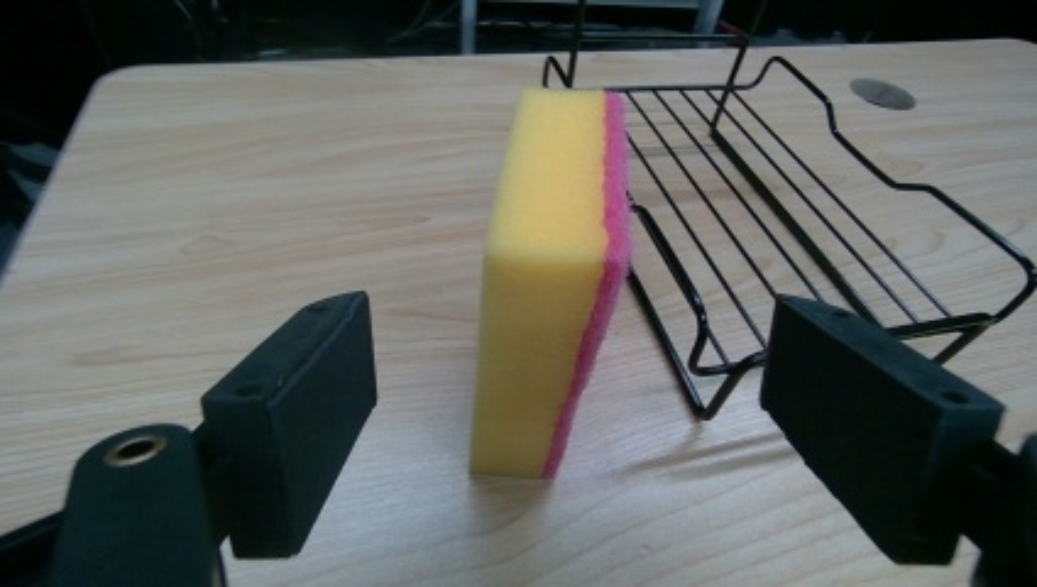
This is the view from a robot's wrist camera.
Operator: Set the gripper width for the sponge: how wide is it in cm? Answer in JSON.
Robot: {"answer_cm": 2.9}
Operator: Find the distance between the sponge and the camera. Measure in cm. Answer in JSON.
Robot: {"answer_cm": 10.8}
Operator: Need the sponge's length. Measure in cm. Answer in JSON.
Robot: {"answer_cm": 12.4}
